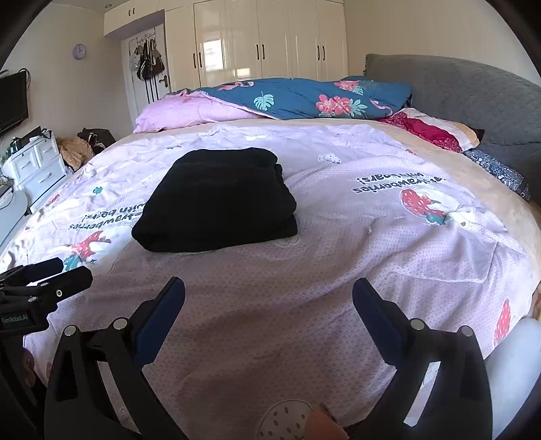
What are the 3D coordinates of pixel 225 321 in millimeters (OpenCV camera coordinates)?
(-36, 80, 153)

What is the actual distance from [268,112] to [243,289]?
1025 millimetres

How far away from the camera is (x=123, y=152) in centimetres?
61.5

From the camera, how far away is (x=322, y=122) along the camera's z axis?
2.886 feet

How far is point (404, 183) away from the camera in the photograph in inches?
13.94

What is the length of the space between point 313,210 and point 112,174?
585mm

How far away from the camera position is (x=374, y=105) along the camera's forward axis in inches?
37.27

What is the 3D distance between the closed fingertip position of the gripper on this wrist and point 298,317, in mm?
49

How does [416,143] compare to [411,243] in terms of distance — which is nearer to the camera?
[411,243]

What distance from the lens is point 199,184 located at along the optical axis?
25.9cm

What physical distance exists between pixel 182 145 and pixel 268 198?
55.3 cm

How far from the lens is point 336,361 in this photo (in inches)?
4.74

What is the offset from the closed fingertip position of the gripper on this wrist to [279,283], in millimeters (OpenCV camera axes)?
(8, 19, 54)

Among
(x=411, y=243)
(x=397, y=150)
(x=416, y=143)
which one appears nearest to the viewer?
(x=411, y=243)

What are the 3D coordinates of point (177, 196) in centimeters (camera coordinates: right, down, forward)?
(-11.8, -3.3, 24.8)

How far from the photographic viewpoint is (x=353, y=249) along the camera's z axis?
208mm

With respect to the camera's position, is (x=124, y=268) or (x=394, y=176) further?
(x=394, y=176)

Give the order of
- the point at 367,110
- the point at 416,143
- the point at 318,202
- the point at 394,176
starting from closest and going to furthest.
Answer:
the point at 318,202, the point at 394,176, the point at 416,143, the point at 367,110

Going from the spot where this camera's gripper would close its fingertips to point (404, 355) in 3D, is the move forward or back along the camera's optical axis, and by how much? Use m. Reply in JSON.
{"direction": "back", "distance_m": 0.079}

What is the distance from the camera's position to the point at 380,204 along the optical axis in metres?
0.298

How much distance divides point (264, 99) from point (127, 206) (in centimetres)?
91.8

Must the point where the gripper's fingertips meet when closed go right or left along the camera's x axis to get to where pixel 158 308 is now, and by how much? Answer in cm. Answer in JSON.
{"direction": "left", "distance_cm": 4.9}

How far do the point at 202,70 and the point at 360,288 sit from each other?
2893 millimetres

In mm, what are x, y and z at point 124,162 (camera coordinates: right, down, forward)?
(-493, -204, 562)

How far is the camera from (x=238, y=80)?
2192 millimetres

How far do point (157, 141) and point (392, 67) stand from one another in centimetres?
186.7

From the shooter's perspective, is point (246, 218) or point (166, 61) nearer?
point (246, 218)
